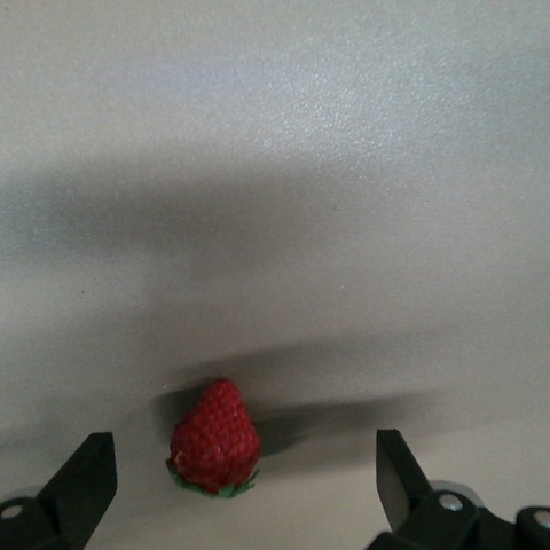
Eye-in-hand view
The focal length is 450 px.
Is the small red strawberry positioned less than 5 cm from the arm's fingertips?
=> Yes
